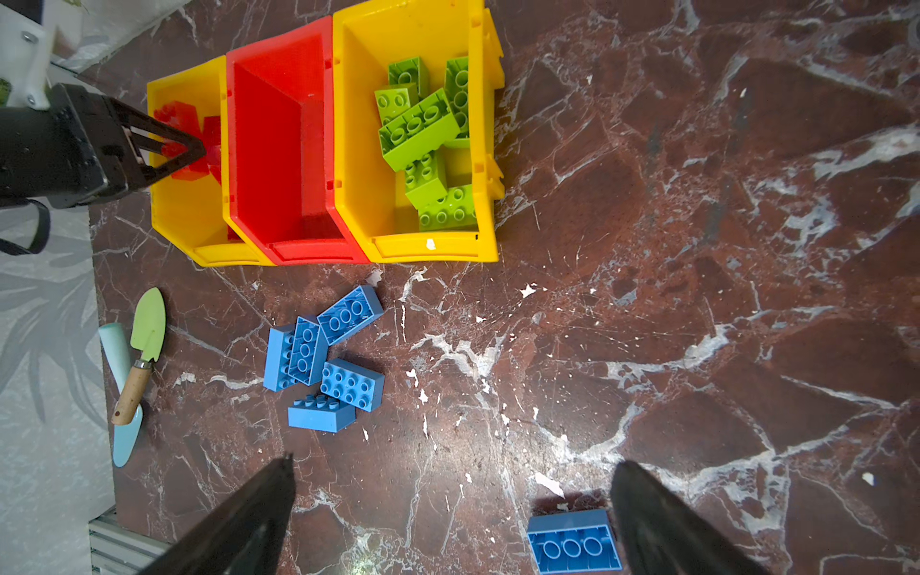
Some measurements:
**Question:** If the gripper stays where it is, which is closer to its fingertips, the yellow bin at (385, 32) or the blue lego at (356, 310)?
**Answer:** blue lego

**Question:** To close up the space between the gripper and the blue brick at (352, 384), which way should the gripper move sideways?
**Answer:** left

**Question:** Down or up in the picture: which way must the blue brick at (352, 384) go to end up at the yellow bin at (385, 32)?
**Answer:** up

